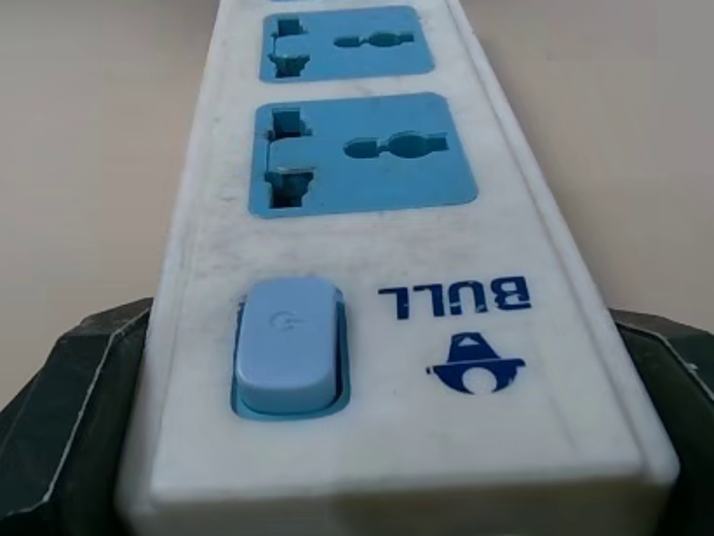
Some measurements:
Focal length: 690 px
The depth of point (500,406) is 7.0cm.
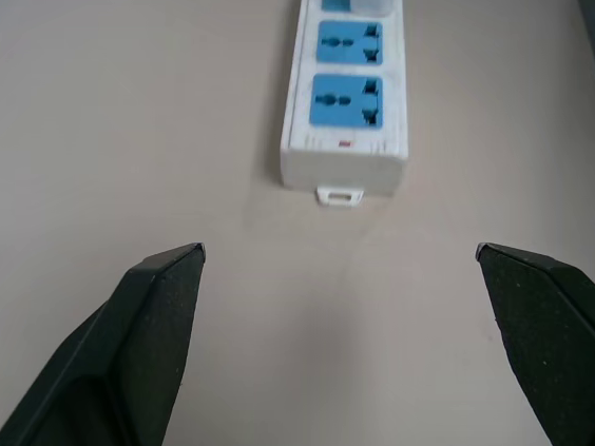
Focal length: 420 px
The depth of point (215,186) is 21.4cm.
